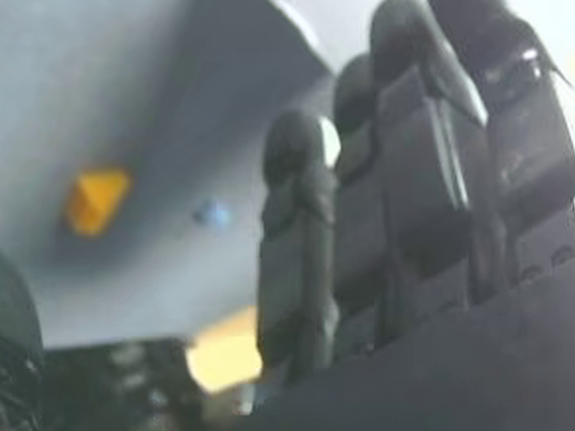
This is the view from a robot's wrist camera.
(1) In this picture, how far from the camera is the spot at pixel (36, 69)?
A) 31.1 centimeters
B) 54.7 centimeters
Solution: A) 31.1 centimeters
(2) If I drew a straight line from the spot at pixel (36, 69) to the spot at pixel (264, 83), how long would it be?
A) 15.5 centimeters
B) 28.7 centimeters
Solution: A) 15.5 centimeters
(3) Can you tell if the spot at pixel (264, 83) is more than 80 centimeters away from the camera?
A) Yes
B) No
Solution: B) No
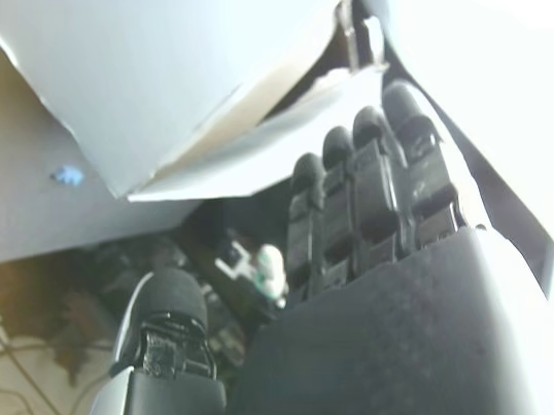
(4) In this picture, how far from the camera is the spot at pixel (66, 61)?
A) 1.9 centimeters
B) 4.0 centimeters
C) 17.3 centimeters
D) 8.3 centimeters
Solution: C) 17.3 centimeters
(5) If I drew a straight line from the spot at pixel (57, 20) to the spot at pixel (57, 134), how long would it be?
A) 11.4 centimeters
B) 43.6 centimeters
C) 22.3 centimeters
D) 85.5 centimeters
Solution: C) 22.3 centimeters
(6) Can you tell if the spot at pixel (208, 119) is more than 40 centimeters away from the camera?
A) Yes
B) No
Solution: B) No
